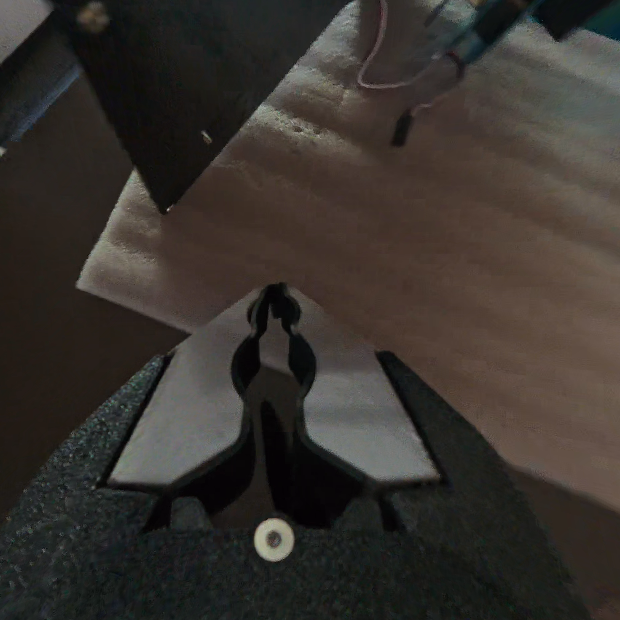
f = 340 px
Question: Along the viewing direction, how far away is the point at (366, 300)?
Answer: 0.184m.

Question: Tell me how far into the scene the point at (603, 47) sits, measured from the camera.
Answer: 0.234m.

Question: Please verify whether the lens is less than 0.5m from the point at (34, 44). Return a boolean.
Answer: False

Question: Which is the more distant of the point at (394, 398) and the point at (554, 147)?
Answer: The point at (554, 147).

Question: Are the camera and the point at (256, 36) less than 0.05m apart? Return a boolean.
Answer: False

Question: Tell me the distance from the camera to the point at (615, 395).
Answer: 0.199m.

